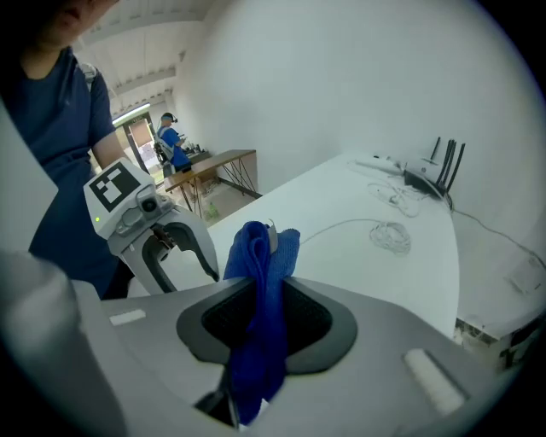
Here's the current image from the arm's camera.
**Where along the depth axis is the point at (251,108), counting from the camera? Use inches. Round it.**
Its depth is about 40 inches.

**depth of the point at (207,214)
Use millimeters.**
1655 millimeters.

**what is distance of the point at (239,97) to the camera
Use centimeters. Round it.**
104 centimeters from the camera.

